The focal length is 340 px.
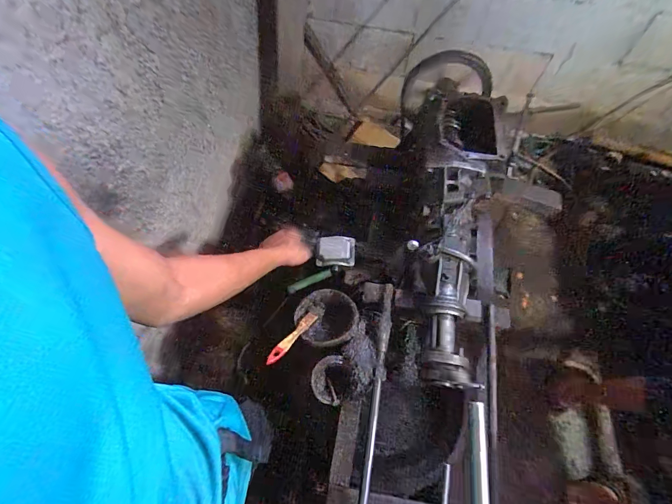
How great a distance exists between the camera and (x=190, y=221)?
117.9 cm

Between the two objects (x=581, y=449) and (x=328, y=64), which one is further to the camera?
(x=328, y=64)

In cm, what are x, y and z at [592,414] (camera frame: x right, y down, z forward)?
(91.8, 58.4, 121.2)

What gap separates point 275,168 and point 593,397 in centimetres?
151.2

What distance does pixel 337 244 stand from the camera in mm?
764

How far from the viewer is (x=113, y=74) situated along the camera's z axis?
759 millimetres

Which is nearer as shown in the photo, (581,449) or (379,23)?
(581,449)

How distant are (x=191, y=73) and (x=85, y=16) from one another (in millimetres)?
398

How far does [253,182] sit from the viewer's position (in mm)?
1492

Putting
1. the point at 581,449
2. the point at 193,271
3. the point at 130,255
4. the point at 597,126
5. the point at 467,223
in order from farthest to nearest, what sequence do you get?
the point at 597,126
the point at 581,449
the point at 467,223
the point at 193,271
the point at 130,255

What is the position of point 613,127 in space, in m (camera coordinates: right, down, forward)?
(1.255, -0.563, 1.525)

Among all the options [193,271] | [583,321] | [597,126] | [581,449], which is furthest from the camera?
[597,126]

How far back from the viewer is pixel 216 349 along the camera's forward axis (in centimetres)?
68.8

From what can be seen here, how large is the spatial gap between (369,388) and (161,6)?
39.80 inches

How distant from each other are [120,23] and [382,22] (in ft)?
3.434

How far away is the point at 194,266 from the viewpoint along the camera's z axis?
468 millimetres

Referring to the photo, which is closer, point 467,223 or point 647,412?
point 467,223

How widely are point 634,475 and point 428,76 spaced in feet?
4.587

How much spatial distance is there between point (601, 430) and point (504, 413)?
1.008 ft

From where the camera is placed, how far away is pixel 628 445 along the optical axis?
1.121m

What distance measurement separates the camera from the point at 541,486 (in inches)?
47.66

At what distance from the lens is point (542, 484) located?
1.213 m

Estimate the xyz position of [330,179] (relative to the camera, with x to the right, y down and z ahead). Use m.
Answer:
(-0.024, -0.333, 1.542)
